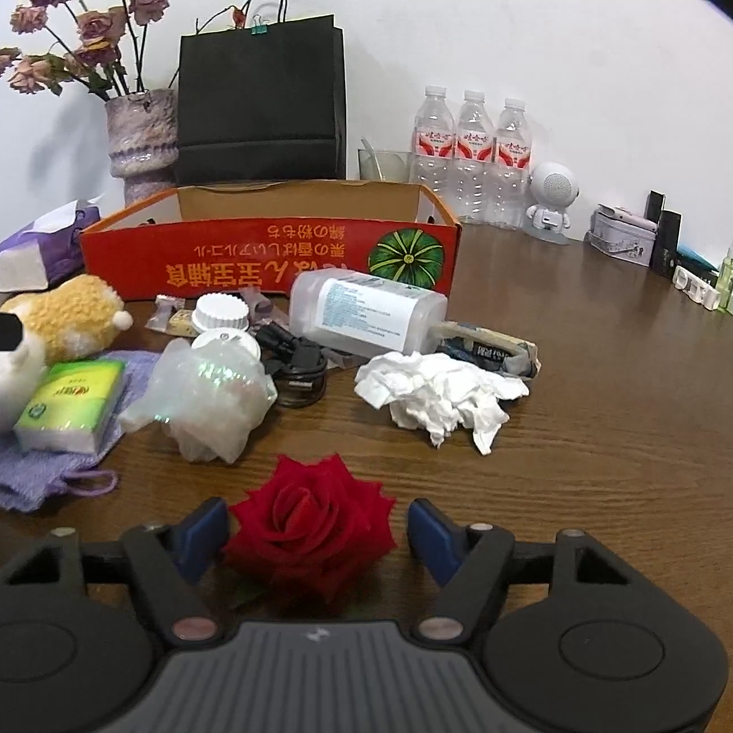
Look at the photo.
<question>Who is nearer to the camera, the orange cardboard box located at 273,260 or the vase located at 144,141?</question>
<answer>orange cardboard box</answer>
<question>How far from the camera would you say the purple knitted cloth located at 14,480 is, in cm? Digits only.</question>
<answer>15</answer>
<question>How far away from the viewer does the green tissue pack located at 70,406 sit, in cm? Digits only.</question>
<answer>19</answer>
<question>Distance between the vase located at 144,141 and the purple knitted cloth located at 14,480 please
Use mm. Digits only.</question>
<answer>613</answer>
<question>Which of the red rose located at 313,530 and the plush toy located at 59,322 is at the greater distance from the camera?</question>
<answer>plush toy</answer>
